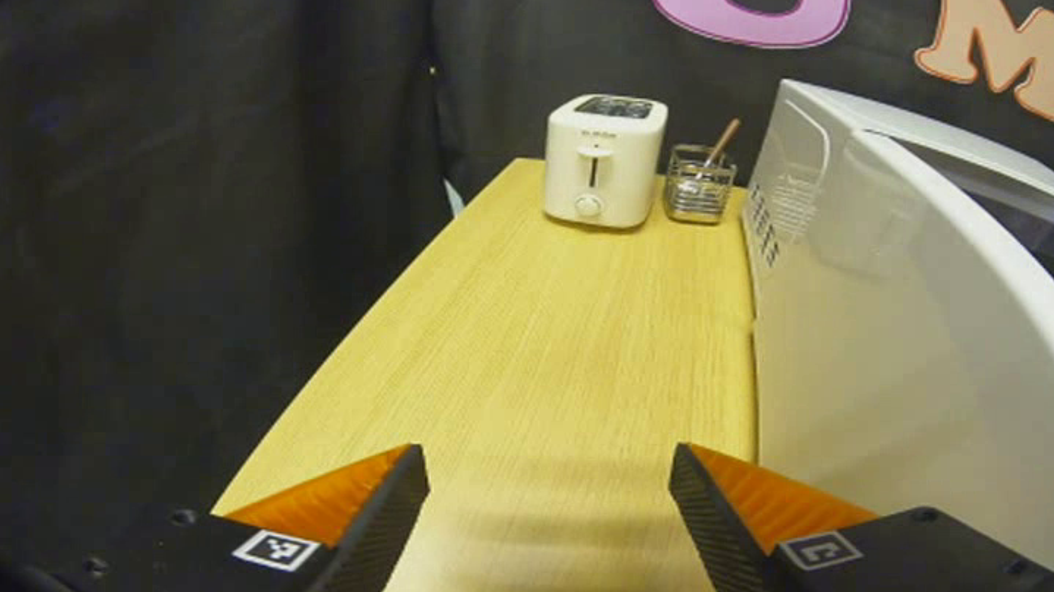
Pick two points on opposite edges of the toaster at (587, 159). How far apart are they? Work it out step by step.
Physical span: about 12.1 cm
Edges: (545, 155), (657, 167)
Span in pixels = sqrt((657 - 545)^2 + (167 - 155)^2) = 113 px
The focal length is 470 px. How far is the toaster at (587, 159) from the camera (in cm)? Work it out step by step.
Depth = focal length * physical span / span in pixels = 470 * 12.1 / 113 = 50.3 cm
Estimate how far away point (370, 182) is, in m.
0.595
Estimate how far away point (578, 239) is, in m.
0.517
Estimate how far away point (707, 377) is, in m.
0.354
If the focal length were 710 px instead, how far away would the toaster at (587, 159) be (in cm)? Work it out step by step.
Depth = focal length * physical span / span in pixels = 710 * 12.1 / 113 = 76.0 cm
